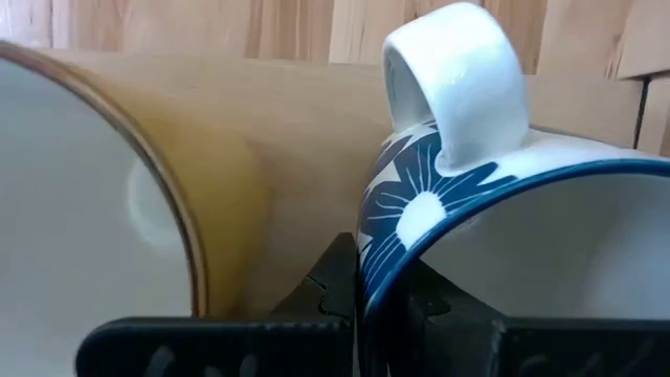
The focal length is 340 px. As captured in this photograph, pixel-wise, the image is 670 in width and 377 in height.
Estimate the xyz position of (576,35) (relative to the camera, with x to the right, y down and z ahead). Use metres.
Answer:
(0.149, -0.098, 0.210)

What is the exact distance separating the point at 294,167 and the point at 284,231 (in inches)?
1.38

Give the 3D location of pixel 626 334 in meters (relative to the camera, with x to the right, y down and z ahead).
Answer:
(0.031, 0.016, 0.036)

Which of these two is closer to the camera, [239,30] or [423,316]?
[423,316]

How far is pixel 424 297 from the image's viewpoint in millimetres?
66

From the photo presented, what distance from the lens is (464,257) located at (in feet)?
0.394

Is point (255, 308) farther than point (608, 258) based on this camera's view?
Yes

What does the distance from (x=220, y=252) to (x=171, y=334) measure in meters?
0.042

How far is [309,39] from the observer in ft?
0.692

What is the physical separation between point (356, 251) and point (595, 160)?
5.6 centimetres

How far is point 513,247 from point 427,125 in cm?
5.2

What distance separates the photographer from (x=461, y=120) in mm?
73

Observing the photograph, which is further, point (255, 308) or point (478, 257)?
point (255, 308)

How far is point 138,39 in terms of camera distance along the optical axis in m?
0.211

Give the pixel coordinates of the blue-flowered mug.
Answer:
[471,224]

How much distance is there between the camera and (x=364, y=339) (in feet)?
0.244

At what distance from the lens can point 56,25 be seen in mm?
211

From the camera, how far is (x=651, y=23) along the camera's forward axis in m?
0.208
